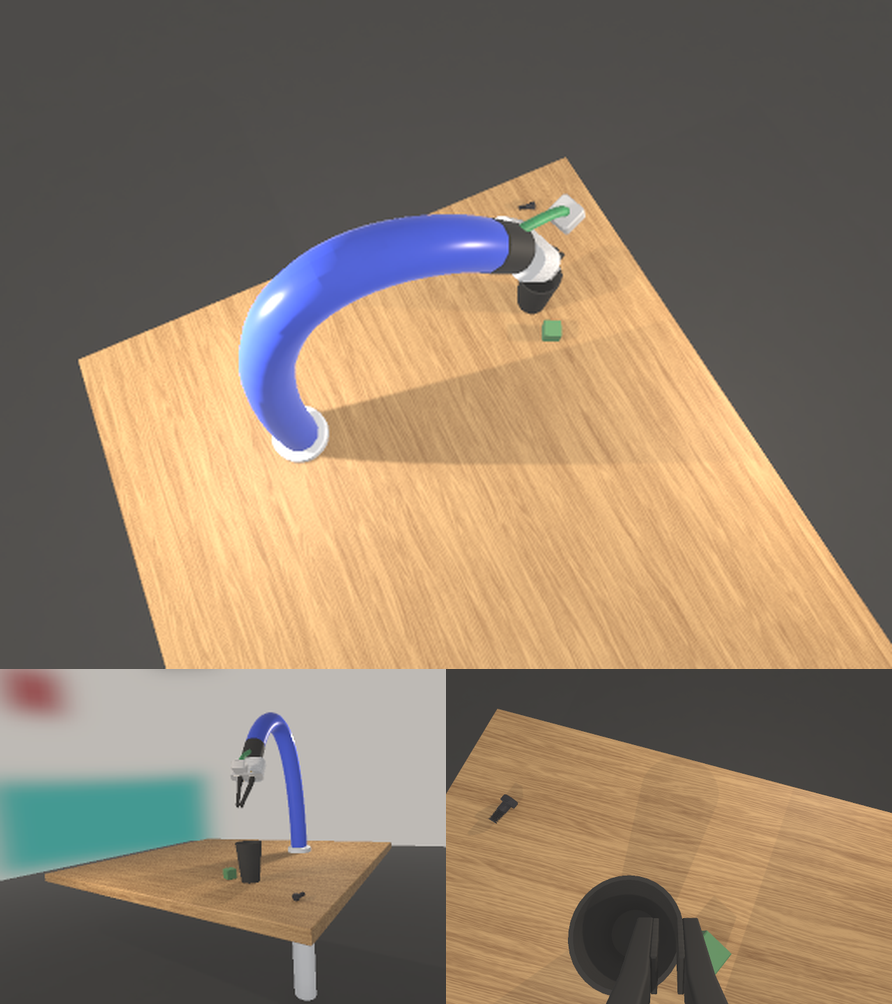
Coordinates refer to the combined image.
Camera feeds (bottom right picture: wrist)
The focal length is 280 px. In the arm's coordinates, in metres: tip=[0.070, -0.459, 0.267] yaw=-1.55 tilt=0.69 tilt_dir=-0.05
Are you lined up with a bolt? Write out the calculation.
Bolt: at (503, 808)
Spot straight below the gripper: (654, 935)
Error right in the image ≈ -0.162 m
Error up in the image ≈ 0.124 m
Image right, in the arm's axes = (cos(yaw), sin(yaw)) = (cos(-1.55), sin(-1.55)) = (0.021, -1.000)
Image up, in the arm's axes = (-sin(yaw), cos(yaw)) = (1.000, 0.021)
Move = error right * image right + error up * image up = -0.162 * (0.021, -1.000) + 0.124 * (1.000, 0.021) = (0.121, 0.165) m
Goal = tip + move = (0.070, -0.459) + (0.121, 0.165) = (0.191, -0.294) m
Length of the move = sqrt(0.121^2 + 0.165^2) = 0.205 m
Lined up (within 0.02 m)? 0.205 >= 0.02, so no
